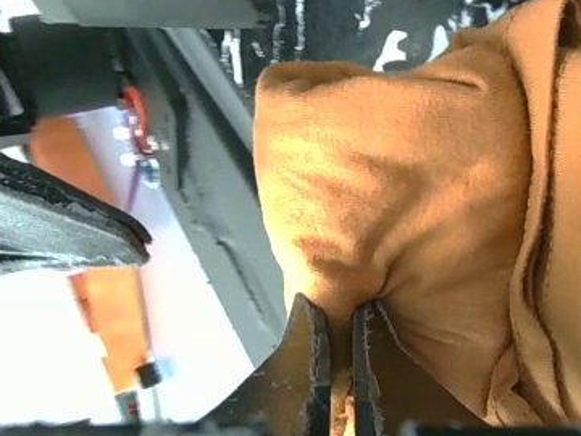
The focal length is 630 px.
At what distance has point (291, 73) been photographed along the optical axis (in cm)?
13.0

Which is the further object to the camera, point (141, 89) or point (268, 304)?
point (141, 89)

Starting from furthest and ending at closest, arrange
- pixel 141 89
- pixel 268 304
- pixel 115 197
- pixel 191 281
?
pixel 115 197
pixel 191 281
pixel 141 89
pixel 268 304

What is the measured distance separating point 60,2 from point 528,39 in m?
0.137

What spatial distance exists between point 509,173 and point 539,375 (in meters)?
0.037

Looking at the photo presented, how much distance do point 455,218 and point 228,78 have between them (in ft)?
0.624

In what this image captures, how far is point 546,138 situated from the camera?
101 millimetres

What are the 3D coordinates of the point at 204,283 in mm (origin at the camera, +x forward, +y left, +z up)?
(423, 56, -43)

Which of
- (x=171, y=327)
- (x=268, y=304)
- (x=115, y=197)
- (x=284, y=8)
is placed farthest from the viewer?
(x=115, y=197)

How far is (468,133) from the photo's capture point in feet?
0.350

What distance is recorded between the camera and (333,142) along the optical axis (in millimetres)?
118

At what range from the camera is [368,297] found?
125 millimetres

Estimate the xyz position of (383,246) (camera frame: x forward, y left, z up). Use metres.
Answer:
(0.120, -0.018, -0.005)

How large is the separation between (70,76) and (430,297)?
32.3 cm

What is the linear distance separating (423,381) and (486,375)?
39 millimetres

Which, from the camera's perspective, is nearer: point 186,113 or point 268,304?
point 268,304

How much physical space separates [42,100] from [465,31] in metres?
0.321

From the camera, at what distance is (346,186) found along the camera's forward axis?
0.389 feet

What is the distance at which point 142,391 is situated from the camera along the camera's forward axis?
0.823 m

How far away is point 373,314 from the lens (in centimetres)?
12.2

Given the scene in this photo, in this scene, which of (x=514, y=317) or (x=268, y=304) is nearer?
(x=514, y=317)

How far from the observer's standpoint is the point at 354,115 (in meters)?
0.115

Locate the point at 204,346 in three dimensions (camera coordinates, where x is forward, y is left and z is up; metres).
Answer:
(0.484, 0.064, -0.097)
